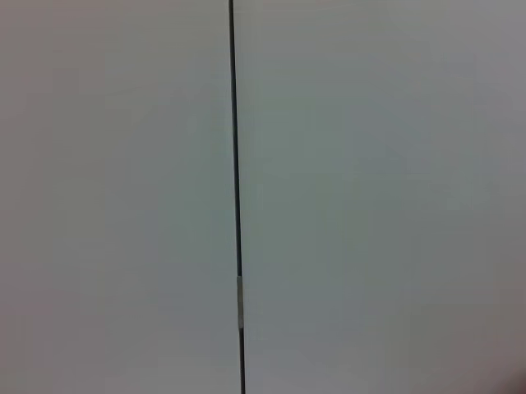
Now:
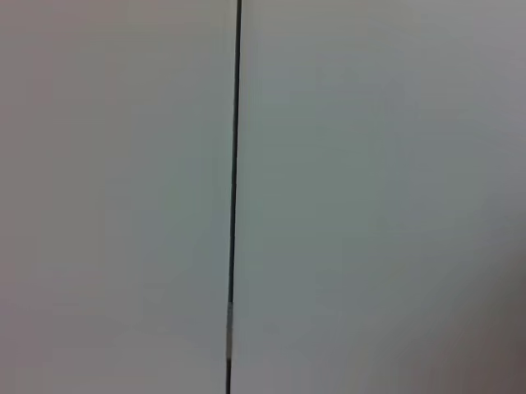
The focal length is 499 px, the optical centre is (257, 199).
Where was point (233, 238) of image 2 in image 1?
[237, 215]
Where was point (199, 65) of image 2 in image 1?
[193, 47]
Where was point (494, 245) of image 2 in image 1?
[492, 205]
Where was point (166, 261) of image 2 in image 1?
[174, 241]
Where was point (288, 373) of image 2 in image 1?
[299, 340]
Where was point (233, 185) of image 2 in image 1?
[235, 164]
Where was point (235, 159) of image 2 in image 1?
[235, 138]
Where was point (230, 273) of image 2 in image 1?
[237, 249]
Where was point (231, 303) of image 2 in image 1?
[240, 277]
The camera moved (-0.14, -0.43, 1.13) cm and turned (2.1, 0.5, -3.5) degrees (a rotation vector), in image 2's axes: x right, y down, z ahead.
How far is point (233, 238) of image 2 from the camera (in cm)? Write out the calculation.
Match in image 1: (237, 215)
Lens distortion: small
With the camera's turn undone = (237, 215) rotated by (-2.1, -0.5, 3.5) degrees = (231, 232)
Parallax in y = 232 - 238 = -6 px, too small to triangulate
Depth: about 43.0 cm
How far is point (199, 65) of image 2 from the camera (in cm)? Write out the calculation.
Match in image 1: (193, 47)
Lens distortion: small
With the camera's turn undone = (193, 47) rotated by (-2.1, -0.5, 3.5) degrees = (198, 63)
Parallax in y = 63 - 65 = -2 px, too small to triangulate
Depth: about 42.8 cm
